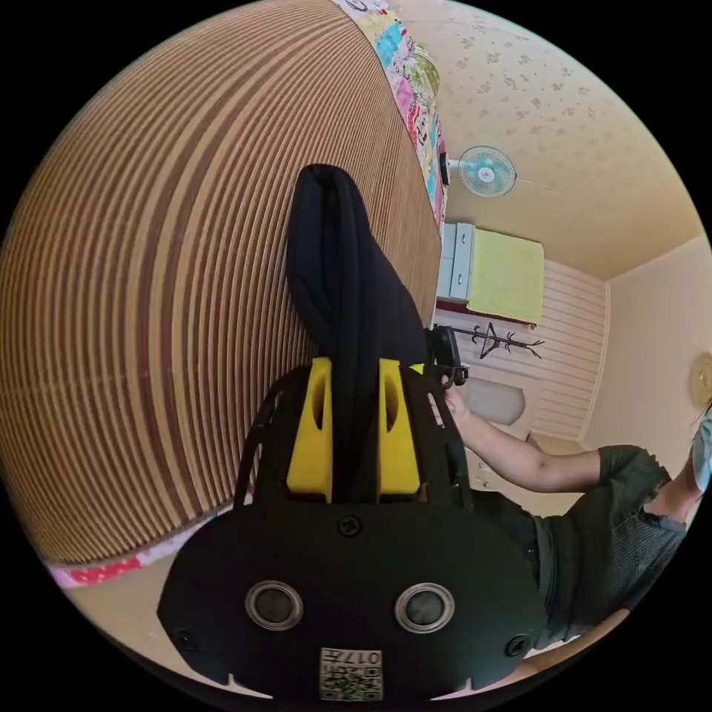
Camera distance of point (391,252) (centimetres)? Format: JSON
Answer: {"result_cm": 44.4}
